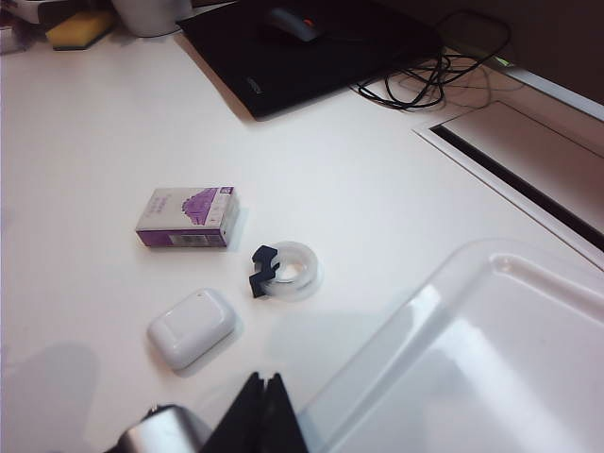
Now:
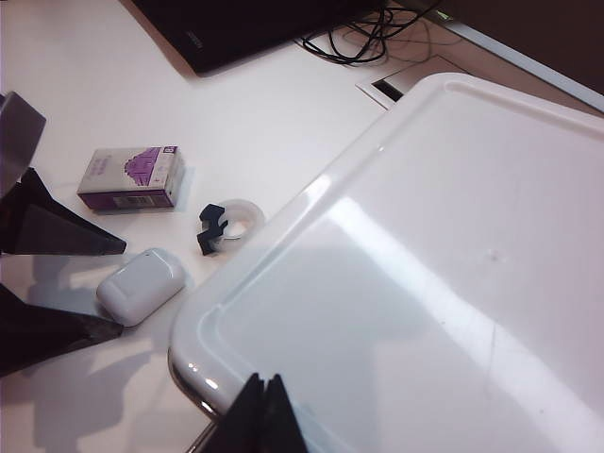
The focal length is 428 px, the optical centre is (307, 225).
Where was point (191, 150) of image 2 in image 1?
[245, 191]
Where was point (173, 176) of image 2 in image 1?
[228, 216]
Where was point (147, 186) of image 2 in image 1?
[203, 225]
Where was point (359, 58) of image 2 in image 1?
[415, 104]
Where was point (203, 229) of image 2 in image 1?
[255, 271]
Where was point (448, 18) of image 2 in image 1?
[509, 64]
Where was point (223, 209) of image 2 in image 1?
[275, 251]
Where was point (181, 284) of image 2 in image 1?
[231, 328]
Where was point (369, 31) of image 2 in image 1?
[426, 78]
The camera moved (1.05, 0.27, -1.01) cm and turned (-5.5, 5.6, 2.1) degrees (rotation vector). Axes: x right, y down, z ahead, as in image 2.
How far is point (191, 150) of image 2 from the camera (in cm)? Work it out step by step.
Match in image 1: (245, 191)
Lens distortion: small
With the camera's turn undone = (245, 191) rotated by (5.5, -5.6, -2.1) degrees = (198, 151)
Shift in x = 198 − 191 = 7 px, too small to triangulate
Depth by eye ≈ 42.0 cm
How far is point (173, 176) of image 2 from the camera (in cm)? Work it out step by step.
Match in image 1: (228, 216)
Lens distortion: small
With the camera's turn undone = (228, 216) rotated by (5.5, -5.6, -2.1) degrees = (182, 178)
Shift in x = 182 − 173 = 9 px, too small to triangulate
Depth by eye ≈ 37.1 cm
